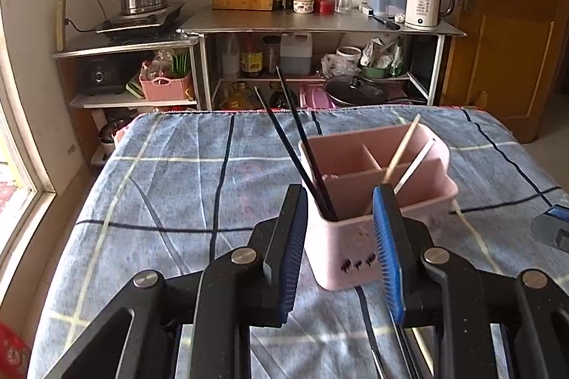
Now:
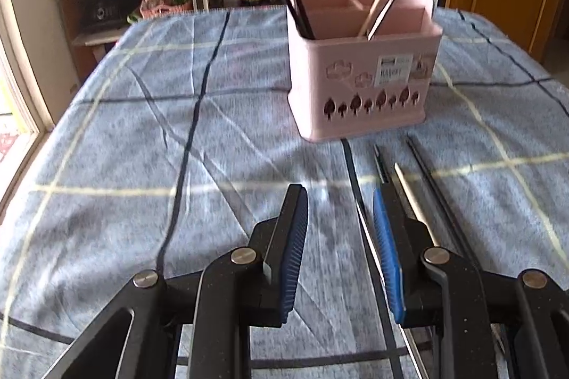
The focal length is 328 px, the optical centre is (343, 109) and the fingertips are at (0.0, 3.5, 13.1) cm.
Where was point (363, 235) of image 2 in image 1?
out of view
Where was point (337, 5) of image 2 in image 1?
[353, 166]
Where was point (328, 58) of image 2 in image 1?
[346, 232]
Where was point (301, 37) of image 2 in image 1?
[321, 214]
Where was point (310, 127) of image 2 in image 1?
[327, 278]
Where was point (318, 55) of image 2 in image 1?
[337, 231]
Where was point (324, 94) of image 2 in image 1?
[341, 256]
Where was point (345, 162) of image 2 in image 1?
[361, 313]
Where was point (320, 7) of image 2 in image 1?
[336, 171]
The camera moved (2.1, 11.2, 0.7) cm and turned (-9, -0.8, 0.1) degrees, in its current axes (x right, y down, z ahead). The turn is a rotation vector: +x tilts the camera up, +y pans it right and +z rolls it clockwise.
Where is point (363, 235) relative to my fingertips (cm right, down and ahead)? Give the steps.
Match in image 1: out of view, so can't triangulate
Depth ≈ 24.9 cm
Right of the camera ≈ 1.6 cm
Down from the camera ≈ 10.2 cm
Offset = (right, down, depth) - fingertips = (1.6, 10.2, 24.9) - (0.0, 3.5, 13.1) = (1.6, 6.7, 11.8) cm
Between the fingers? no
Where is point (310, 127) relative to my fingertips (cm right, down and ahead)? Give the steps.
Match in image 1: (327, 278)
Lens distortion: too large to triangulate
Depth ≈ 33.5 cm
Right of the camera = (x - centre x) * depth / focal length = (310 - 343) * 33.5 / 328 = -3.4 cm
Down from the camera = (y - centre y) * depth / focal length = (127 - 109) * 33.5 / 328 = 1.8 cm
Offset = (right, down, depth) - fingertips = (-3.4, 1.8, 33.5) - (0.0, 3.5, 13.1) = (-3.4, -1.7, 20.4) cm
Between the fingers? no
